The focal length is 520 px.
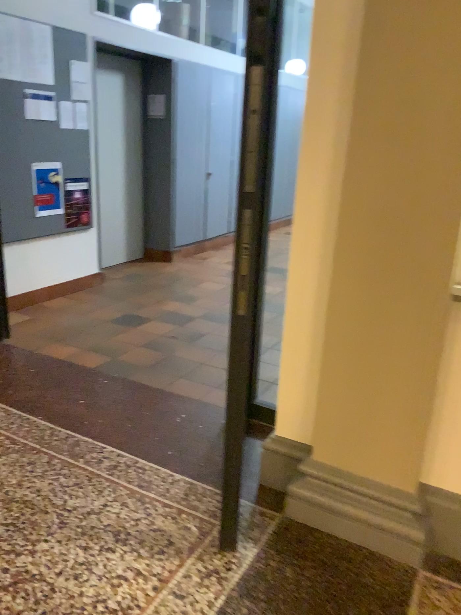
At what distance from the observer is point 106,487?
7.07 ft

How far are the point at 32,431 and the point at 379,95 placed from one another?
2101mm

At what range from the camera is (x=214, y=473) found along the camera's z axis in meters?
2.27

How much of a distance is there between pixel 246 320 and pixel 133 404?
0.81 m

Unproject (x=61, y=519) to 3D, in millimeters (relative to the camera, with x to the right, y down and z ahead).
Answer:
(-631, 794, 1972)

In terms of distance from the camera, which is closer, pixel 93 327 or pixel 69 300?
pixel 93 327

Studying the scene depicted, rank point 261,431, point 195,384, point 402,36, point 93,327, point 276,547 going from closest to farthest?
1. point 402,36
2. point 276,547
3. point 261,431
4. point 195,384
5. point 93,327

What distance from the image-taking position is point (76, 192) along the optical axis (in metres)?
4.63

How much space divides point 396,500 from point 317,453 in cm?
32

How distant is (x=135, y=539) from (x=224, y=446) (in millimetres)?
622

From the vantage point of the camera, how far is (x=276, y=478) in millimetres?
2108

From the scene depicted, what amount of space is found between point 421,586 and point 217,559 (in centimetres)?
69

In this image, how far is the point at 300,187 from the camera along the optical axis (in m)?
1.88

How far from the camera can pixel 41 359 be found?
331 centimetres

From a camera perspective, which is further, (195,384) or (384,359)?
(195,384)

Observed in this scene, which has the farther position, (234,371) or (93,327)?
(93,327)

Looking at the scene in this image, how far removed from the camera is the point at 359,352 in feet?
6.07

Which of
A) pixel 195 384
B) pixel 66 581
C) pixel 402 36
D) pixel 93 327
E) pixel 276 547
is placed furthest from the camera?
pixel 93 327

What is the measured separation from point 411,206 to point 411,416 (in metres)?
0.72

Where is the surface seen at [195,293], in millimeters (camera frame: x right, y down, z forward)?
(-327, -132, 4815)

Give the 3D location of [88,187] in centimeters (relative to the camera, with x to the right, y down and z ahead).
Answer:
(-128, -109, 473)

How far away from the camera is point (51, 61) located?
13.4ft

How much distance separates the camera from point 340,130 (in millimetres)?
1734
